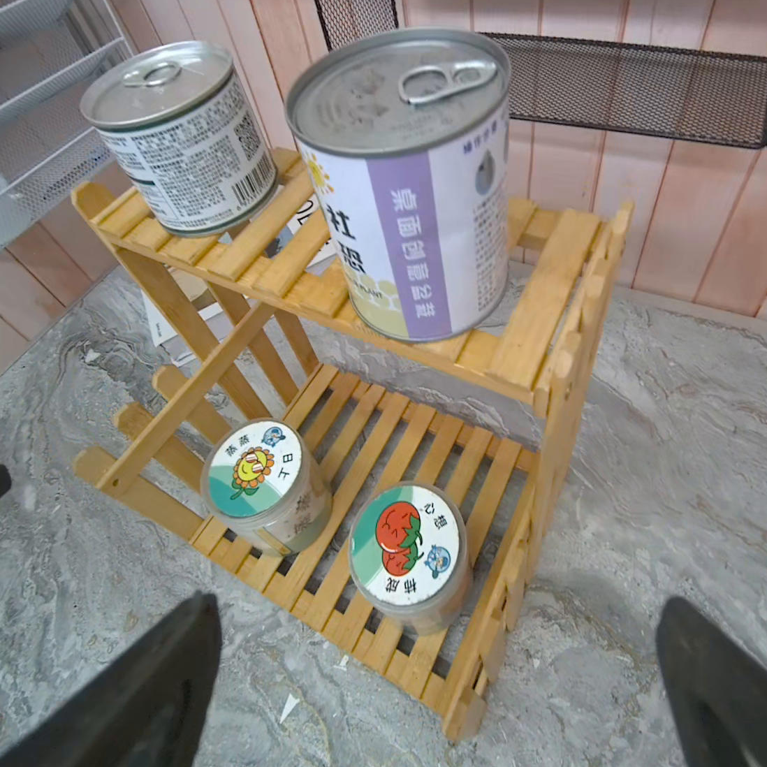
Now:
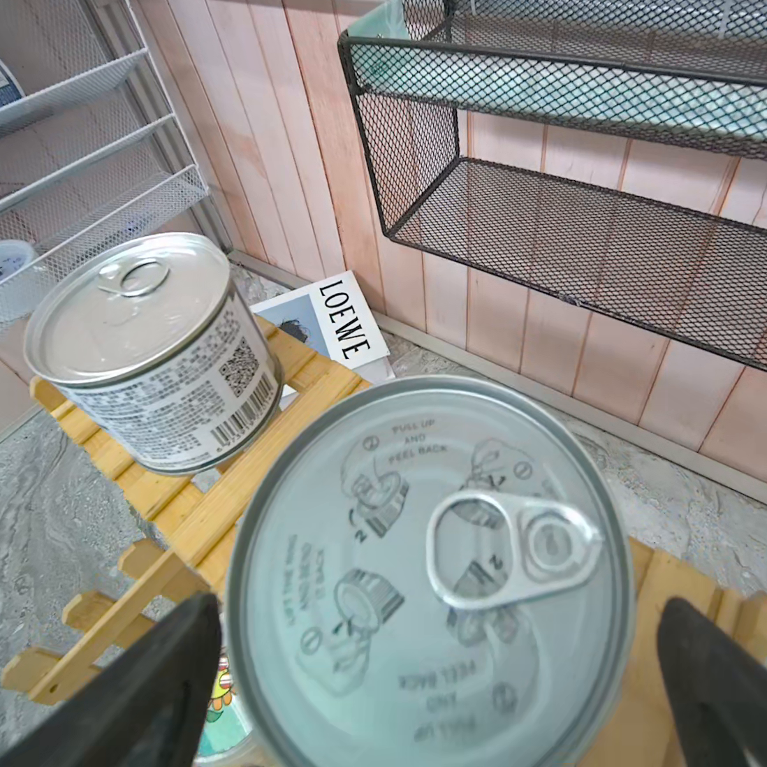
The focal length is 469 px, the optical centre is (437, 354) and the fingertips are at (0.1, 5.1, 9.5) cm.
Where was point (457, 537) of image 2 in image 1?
[416, 85]
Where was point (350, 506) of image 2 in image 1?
[351, 88]
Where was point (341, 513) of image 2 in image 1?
[346, 92]
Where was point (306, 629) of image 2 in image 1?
[335, 126]
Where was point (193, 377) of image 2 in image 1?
[216, 128]
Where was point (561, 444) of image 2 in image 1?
[474, 53]
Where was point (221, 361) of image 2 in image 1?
[234, 121]
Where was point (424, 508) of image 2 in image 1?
[394, 79]
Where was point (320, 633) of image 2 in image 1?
[344, 125]
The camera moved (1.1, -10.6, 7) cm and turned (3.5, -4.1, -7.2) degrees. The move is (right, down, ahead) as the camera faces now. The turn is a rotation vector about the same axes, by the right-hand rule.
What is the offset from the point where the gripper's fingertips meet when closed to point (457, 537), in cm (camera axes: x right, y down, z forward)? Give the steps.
Same point in image 1: (416, 85)
Lens distortion: small, but non-square pixels can throw off triangulation
Depth by eye ≈ 9.1 cm
Right of the camera ≈ 0.4 cm
Down from the camera ≈ 3.3 cm
Offset = (right, down, depth) - fingertips = (0.4, 3.3, 9.1) - (0.1, 5.1, 9.5) = (0.3, -1.8, -0.4) cm
Between the fingers? maybe
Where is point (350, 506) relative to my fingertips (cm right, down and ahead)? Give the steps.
Same point in image 1: (351, 88)
Lens distortion: small, but non-square pixels can throw off triangulation
Depth by eye ≈ 9.7 cm
Right of the camera ≈ -1.8 cm
Down from the camera ≈ 2.9 cm
Offset = (right, down, depth) - fingertips = (-1.8, 2.9, 9.7) - (0.1, 5.1, 9.5) = (-1.9, -2.2, 0.2) cm
Between the fingers? no
